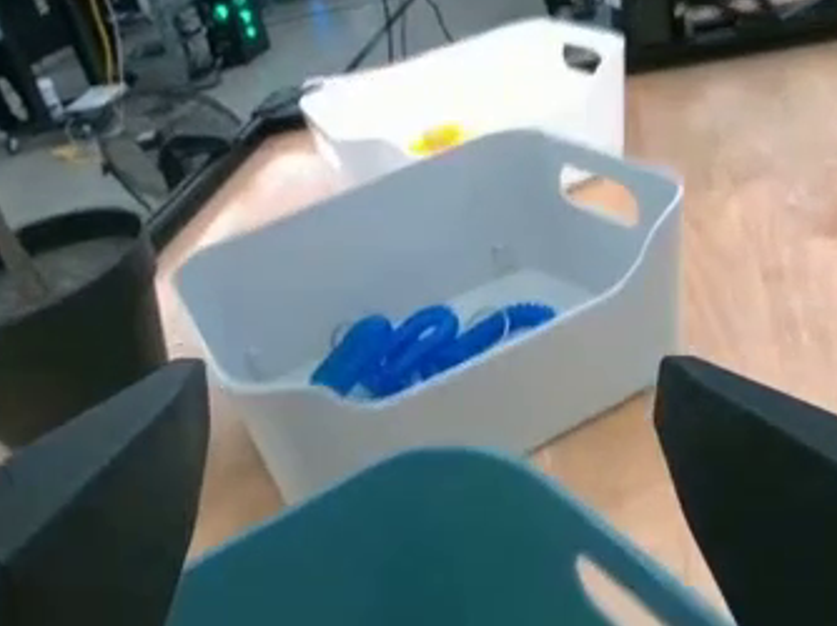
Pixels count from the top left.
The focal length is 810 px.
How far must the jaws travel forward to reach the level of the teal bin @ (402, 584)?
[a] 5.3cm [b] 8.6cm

b

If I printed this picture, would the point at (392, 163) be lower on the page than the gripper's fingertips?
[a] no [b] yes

a

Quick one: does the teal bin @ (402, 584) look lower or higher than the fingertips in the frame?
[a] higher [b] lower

b

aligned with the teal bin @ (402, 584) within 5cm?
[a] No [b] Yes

a

